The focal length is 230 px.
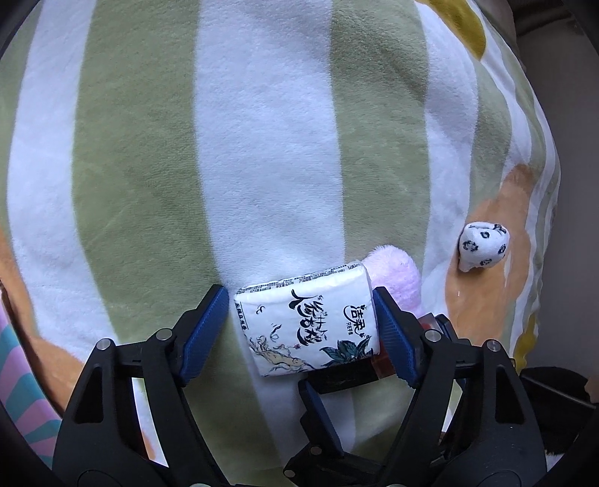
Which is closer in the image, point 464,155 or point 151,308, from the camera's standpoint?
point 151,308

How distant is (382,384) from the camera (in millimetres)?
148

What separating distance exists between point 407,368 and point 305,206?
3.19 inches

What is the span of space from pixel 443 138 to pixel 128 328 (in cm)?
22.7

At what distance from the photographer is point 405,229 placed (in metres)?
0.13

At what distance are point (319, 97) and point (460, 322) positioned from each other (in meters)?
0.21

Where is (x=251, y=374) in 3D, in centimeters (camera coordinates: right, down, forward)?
(-3.0, 7.7, 11.6)

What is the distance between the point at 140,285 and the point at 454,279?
220mm

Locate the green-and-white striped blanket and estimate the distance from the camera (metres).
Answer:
[149,168], 0.084 metres

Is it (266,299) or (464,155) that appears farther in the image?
(464,155)

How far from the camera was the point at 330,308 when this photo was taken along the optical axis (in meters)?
0.09

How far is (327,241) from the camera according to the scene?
0.11 meters

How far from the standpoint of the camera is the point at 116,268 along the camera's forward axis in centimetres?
8.5

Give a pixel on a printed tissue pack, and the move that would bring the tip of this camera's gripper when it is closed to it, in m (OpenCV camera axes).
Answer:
(307, 322), offset (0.002, -0.001, -0.037)

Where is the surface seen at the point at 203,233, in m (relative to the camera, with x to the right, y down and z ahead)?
(-0.045, -0.004, 0.099)

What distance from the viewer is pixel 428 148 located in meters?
0.12

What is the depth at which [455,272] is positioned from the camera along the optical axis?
16.1cm

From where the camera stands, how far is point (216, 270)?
10.4 cm
